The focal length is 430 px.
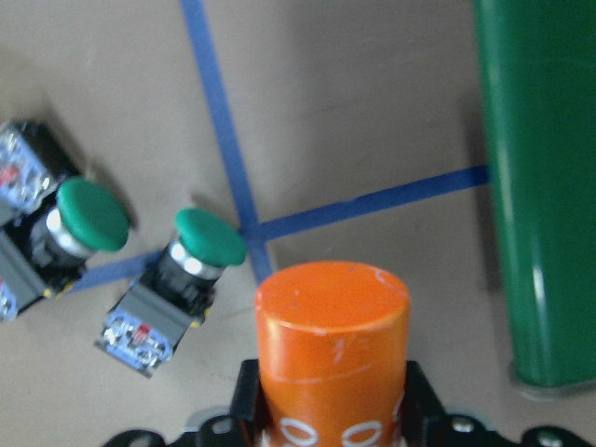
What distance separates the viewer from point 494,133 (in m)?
0.153

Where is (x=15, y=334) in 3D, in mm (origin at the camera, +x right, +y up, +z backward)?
(-156, -61, -233)

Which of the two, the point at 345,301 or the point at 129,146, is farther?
the point at 129,146

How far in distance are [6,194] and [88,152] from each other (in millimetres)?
41

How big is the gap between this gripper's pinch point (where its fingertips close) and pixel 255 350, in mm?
87

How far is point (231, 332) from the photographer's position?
0.771ft

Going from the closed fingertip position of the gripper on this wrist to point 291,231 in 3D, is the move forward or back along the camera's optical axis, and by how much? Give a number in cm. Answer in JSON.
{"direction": "forward", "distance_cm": 6.3}

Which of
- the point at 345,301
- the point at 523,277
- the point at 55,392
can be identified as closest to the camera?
the point at 345,301

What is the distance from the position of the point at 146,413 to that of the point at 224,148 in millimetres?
157

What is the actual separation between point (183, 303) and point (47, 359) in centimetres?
9.9

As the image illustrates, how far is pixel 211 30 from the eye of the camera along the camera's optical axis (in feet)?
0.659

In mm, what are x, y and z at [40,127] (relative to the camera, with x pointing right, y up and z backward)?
(-124, 45, -203)

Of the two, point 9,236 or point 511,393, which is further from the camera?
point 511,393

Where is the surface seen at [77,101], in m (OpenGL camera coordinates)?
(-0.108, 0.059, -0.207)

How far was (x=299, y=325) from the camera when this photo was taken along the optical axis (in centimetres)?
12.1

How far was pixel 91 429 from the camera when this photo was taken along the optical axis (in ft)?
0.811

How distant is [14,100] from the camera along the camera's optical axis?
206 mm

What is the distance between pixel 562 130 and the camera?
145 mm

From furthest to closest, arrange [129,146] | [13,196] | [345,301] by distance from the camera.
[129,146] > [13,196] > [345,301]

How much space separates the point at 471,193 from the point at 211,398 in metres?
0.181

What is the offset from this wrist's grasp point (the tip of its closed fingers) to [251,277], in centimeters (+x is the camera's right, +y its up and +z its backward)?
(-3.8, 3.0, -6.8)

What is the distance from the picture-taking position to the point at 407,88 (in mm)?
208

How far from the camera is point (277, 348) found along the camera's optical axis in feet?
0.415

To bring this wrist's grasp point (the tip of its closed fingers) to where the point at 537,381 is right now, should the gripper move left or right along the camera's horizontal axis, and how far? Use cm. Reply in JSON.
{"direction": "right", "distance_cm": 8.1}

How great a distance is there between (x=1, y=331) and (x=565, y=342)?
0.272 meters

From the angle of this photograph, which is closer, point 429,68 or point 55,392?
point 429,68

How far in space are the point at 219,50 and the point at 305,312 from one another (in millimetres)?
137
